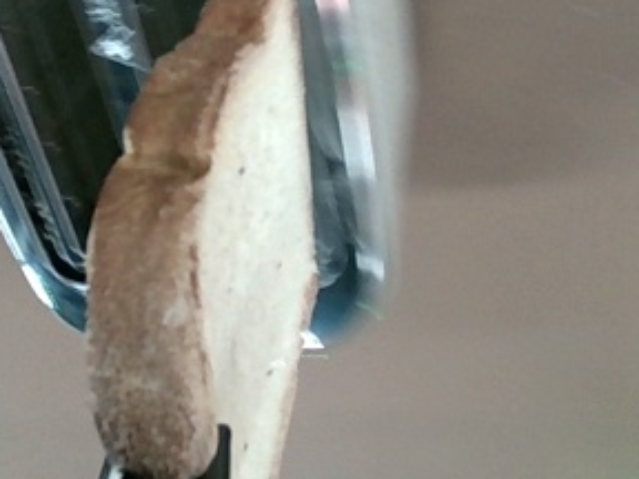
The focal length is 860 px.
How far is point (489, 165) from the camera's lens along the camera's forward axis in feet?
1.612

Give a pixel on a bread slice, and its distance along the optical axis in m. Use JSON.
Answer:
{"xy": [218, 238], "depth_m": 0.142}

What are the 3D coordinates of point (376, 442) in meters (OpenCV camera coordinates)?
(0.038, 0.143, 0.639)

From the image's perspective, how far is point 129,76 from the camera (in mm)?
286

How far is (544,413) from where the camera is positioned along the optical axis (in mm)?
598

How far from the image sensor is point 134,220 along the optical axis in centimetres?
13.4

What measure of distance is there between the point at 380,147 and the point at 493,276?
24.7cm

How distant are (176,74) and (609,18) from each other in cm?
33.7

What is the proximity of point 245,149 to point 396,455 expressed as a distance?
1.714 feet

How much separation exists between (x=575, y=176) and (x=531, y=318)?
0.343 feet

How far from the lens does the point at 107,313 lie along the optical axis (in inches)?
5.25

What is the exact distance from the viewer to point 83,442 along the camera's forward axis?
686 millimetres

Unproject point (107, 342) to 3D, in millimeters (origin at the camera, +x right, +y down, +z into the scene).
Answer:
(-33, 16, 134)

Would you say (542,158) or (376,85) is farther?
(542,158)

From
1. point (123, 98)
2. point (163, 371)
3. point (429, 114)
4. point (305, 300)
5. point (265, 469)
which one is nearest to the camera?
point (163, 371)

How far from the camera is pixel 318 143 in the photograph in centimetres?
29.4

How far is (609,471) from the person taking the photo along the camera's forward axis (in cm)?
62.0

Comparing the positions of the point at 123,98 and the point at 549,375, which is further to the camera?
the point at 549,375
